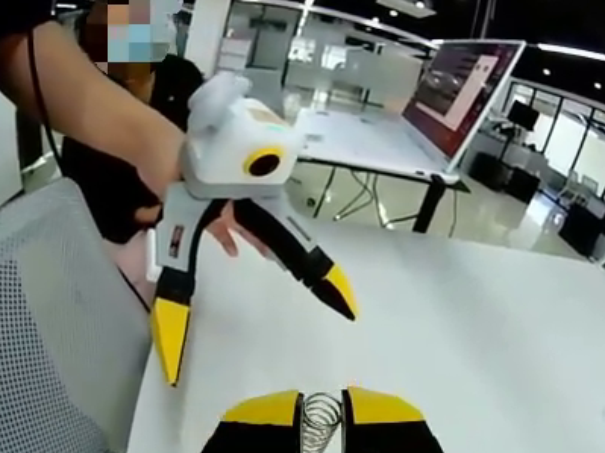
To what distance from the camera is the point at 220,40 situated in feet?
15.291

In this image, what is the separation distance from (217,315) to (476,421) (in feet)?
0.981

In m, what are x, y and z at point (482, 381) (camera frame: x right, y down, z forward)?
(0.210, 0.176, 0.298)

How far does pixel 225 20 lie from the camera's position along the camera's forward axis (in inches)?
176.58

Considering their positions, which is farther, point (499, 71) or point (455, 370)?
point (499, 71)

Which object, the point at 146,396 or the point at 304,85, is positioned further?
the point at 304,85

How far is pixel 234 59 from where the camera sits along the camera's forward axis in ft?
15.868

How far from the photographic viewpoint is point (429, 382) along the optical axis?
0.957 ft

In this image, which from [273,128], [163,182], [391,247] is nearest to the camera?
[273,128]

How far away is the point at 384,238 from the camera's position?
0.557 metres

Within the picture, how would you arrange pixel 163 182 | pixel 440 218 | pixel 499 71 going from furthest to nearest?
pixel 440 218, pixel 499 71, pixel 163 182

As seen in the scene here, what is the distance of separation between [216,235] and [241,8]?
5898 millimetres

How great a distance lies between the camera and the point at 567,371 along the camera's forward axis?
0.318 m

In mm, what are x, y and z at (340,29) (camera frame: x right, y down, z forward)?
(625, -3459, 4831)

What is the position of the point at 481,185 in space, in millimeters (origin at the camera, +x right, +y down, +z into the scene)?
(2776, -685, 4443)

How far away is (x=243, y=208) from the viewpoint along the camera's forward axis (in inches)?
10.25

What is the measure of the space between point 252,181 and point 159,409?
0.199 m

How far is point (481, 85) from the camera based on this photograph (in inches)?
16.10

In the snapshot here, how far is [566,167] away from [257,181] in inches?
246.35

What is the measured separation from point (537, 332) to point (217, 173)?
51.2 centimetres

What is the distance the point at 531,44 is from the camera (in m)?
3.632

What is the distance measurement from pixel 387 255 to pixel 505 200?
4788mm
